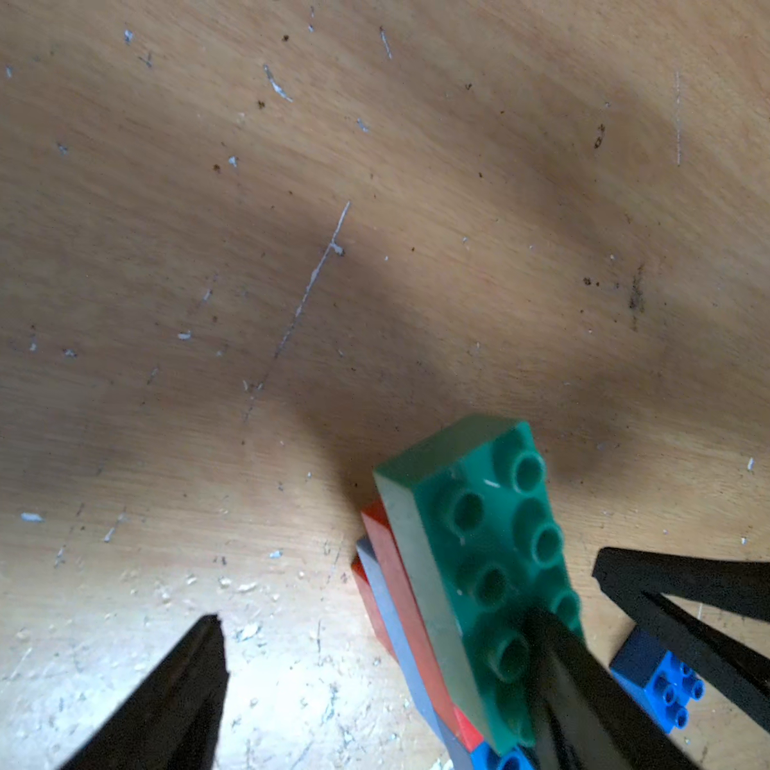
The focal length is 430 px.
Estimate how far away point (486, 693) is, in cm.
8.8
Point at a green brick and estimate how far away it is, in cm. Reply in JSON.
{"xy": [477, 533], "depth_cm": 8.6}
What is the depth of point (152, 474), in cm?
13.3
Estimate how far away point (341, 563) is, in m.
0.16
